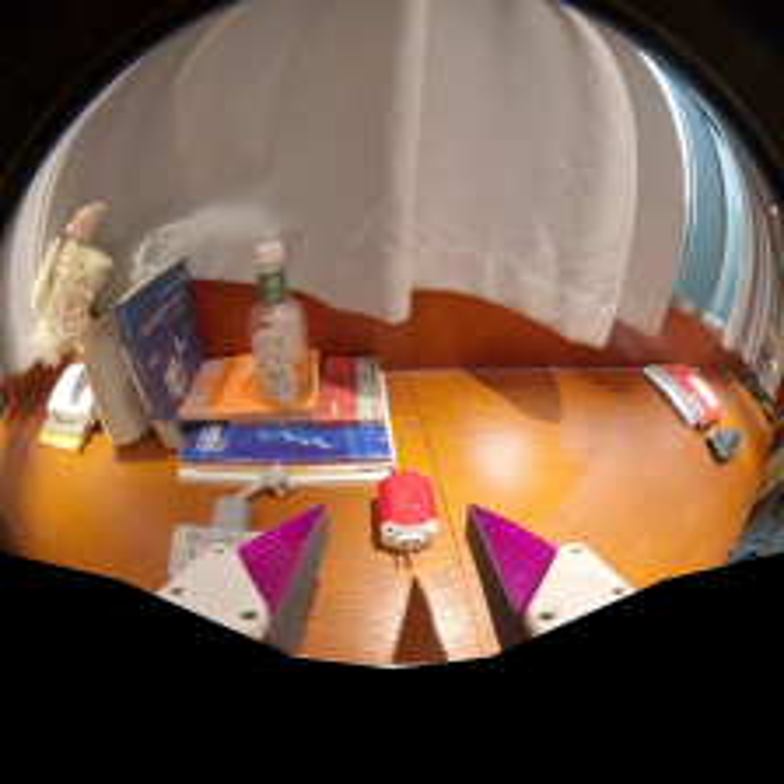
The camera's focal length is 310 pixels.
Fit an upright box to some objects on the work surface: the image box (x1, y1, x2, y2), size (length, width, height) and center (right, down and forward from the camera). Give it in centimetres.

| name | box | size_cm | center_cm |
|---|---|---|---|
| red plug adapter | [378, 472, 438, 564] | [7.6, 5.5, 5.7] | [1.3, 13.2, 29.6] |

